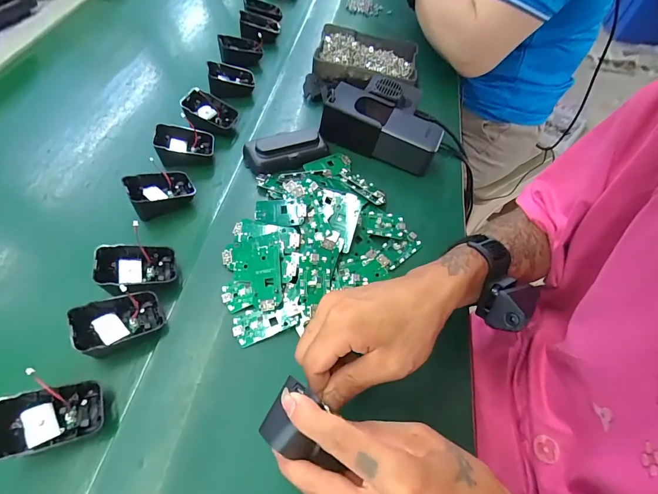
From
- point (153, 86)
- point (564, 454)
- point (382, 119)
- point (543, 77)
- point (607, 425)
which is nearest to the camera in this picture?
point (607, 425)

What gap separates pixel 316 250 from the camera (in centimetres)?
37.2

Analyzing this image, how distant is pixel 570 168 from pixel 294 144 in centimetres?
30.3

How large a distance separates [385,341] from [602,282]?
19.1 cm

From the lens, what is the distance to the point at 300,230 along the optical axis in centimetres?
38.7

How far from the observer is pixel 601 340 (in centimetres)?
27.9

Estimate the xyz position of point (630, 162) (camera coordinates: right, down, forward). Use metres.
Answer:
(0.223, -0.062, 0.264)

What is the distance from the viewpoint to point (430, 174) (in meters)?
0.488

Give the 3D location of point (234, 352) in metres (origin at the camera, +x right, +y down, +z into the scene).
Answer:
(-0.087, 0.097, 0.326)

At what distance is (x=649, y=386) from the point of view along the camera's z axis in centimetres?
23.2

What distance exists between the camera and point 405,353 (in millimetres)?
245

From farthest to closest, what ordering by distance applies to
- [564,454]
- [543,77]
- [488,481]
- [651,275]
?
[543,77] > [564,454] > [651,275] > [488,481]

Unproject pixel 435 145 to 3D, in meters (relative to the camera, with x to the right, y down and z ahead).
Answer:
(0.134, -0.129, 0.450)

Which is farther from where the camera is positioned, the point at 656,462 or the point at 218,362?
the point at 218,362

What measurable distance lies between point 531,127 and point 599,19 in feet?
0.626

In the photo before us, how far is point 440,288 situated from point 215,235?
259mm

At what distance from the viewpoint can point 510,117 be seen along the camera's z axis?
698 mm

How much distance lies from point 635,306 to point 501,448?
20.4 cm

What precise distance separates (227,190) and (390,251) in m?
0.213

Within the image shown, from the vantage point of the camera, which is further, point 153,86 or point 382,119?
point 153,86

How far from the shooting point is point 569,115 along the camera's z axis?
6.359 feet

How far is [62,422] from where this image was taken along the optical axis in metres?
0.280

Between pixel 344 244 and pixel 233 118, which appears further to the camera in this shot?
pixel 233 118
